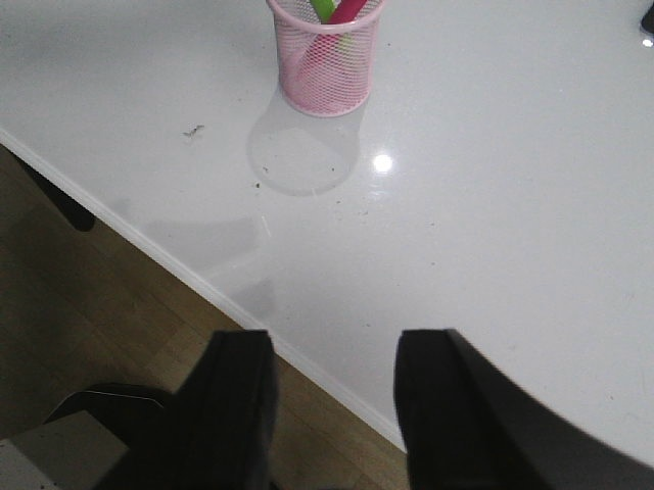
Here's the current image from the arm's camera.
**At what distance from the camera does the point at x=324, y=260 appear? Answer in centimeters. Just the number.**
37.4

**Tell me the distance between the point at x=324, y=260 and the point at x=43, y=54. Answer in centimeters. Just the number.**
31.7

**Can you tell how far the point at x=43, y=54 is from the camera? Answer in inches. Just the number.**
17.8

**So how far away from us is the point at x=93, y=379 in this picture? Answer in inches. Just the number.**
43.4

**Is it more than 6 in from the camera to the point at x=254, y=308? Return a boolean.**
True

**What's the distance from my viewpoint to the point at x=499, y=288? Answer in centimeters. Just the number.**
36.6

